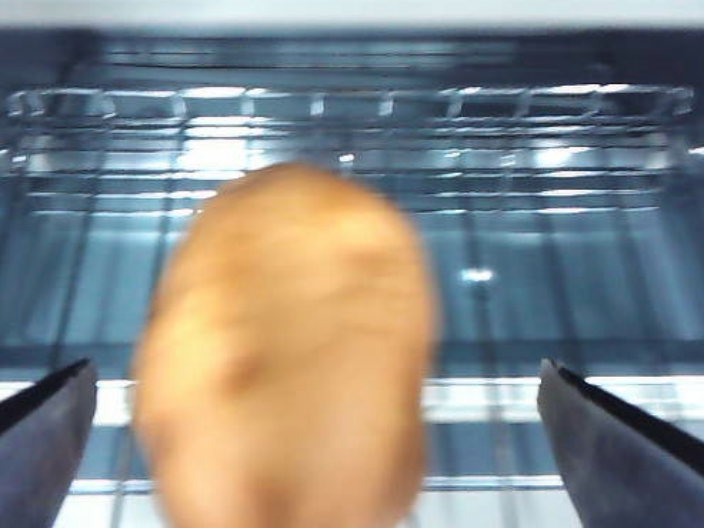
[request] What's the distance from my viewpoint to point (573,361)?
[reply] About 21.7cm
[request] For this image, is the camera closer to point (203,90) or not, when compared with the potato near (292,368)? (Y/N)
[reply] N
[request] Depth of point (253,107) from the viewer?
[reply] About 25.6cm
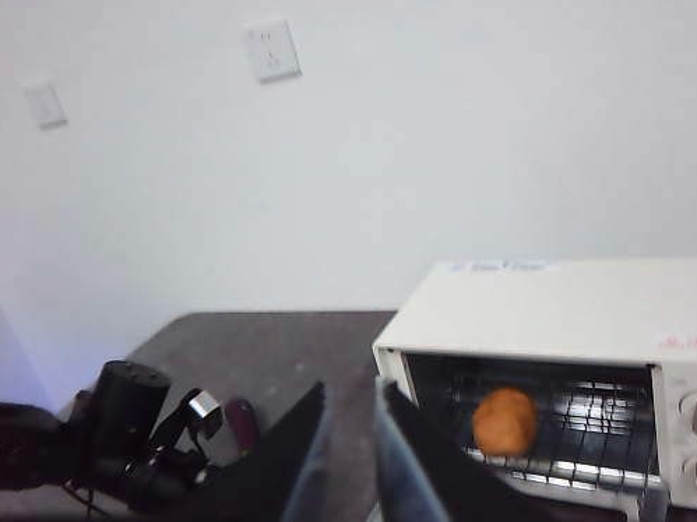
[request] What's the distance from my viewpoint to the potato near (506,420)?
[reply] About 67.2cm
[request] For this image, is the camera closer to the oven near (573,307) or not, when compared with point (648,221)? (Y/N)
[reply] Y
[request] Depth of point (235,97) from the viewer?
[reply] About 112.6cm
